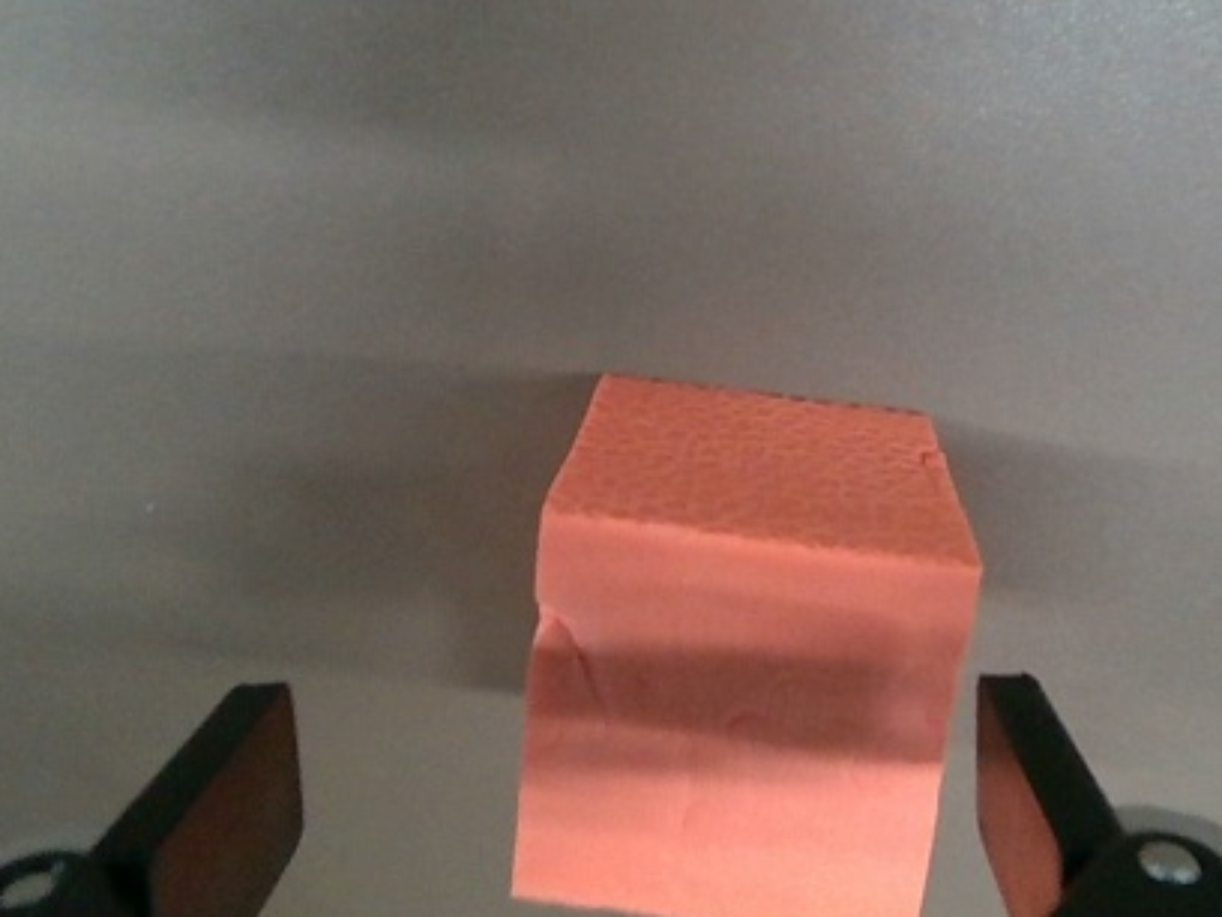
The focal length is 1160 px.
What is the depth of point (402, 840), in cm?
23.9
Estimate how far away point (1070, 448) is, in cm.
20.9
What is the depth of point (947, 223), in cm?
19.9
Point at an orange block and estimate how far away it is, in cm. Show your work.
Pixel: (759, 570)
Opposite edges: (537, 634), (953, 686)
Apparent size = sqrt((953 - 537)^2 + (686 - 634)^2) = 419 px
Physical size ≈ 5.8 cm
Distance = focal length * physical size / apparent size = 1160 * 5.8 / 419 = 16.1 cm
